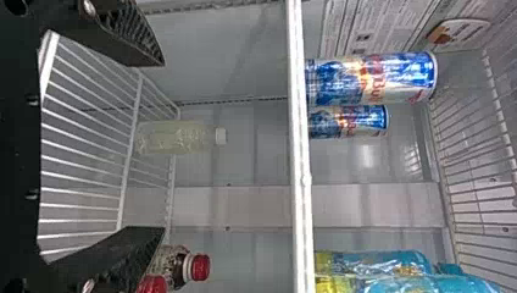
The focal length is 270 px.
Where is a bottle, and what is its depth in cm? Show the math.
Pixel: (174, 137)
Opposite edges: (135, 137), (226, 137)
Span in the image = 226 - 135 = 91 px
Actual span ≈ 15.2 cm
Depth = focal length × actual span / span in the image = 270 × 15.2 / 91 = 45.1 cm
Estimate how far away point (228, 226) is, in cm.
55.0
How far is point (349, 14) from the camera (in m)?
0.35
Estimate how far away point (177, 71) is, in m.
0.49
